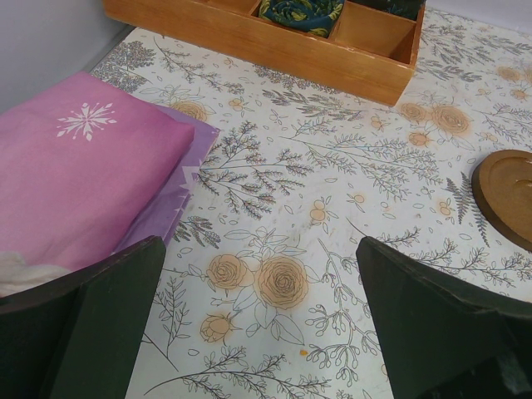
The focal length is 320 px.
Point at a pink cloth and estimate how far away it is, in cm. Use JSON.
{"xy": [89, 151], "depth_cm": 21.7}
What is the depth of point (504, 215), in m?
0.28
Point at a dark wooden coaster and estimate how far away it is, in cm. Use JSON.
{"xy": [501, 180], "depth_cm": 29.9}
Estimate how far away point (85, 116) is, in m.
0.23
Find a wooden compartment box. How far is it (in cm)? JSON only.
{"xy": [366, 58], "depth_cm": 31.2}
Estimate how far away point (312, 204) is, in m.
0.27
